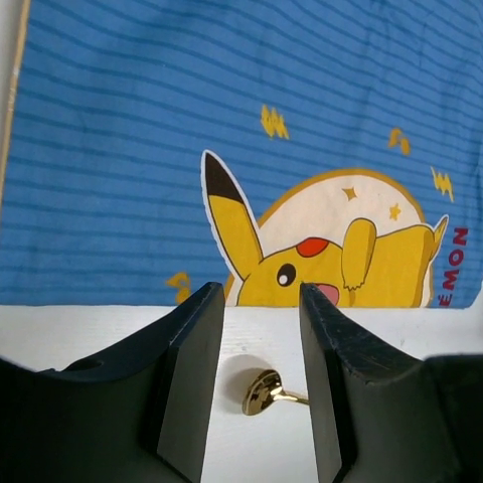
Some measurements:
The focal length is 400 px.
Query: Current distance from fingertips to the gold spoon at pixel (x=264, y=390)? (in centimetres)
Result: 19.0 cm
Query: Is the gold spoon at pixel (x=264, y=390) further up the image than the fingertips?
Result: no
